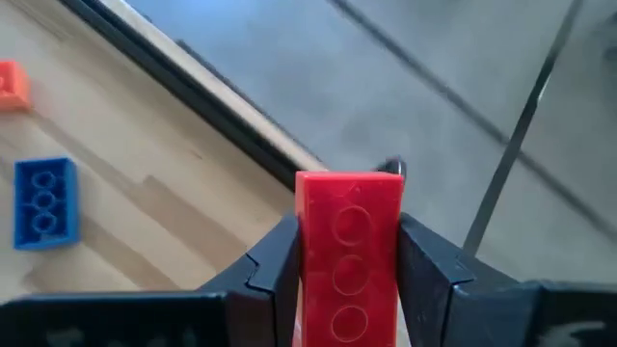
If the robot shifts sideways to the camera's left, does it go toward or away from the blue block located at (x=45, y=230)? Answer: Toward
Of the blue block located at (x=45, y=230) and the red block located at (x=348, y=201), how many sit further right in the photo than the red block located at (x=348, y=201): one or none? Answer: None
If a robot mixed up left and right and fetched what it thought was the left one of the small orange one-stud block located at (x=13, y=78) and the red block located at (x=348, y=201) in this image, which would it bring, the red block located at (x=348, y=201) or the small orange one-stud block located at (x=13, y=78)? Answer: The red block
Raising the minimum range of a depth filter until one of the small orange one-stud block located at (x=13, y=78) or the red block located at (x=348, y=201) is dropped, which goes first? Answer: The red block
